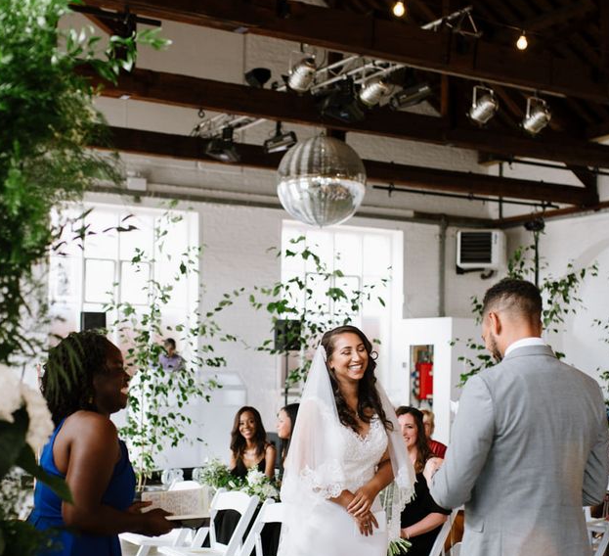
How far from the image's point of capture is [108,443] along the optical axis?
272 cm

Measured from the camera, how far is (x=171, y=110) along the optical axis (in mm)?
12556

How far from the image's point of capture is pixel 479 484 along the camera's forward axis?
9.60 ft

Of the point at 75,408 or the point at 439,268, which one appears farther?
the point at 439,268

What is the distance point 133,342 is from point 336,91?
2735mm

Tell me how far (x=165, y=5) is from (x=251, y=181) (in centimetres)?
719

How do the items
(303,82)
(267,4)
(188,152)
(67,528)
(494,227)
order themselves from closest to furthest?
(67,528) < (267,4) < (303,82) < (188,152) < (494,227)

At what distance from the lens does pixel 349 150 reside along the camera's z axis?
5.69 m

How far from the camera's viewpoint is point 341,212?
18.6ft

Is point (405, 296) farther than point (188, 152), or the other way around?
point (405, 296)

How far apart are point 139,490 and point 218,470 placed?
0.57 metres

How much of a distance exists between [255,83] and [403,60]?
2.14 metres

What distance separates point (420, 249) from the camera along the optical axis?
1486cm

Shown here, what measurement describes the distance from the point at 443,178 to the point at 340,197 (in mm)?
7174

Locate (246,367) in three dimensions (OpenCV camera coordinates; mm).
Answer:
(-774, 1201, 13239)

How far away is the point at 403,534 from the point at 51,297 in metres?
4.07

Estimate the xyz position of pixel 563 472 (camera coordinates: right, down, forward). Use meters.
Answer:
(0.76, 0.57, 2.89)

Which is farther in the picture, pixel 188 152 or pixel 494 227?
pixel 494 227

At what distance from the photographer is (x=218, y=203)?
13.2 meters

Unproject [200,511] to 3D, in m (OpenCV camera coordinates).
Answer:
(-0.70, 1.57, 6.63)

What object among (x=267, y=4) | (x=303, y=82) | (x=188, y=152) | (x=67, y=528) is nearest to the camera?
(x=67, y=528)

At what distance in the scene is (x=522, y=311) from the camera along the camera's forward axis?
2.98 m

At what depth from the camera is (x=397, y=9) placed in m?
7.38
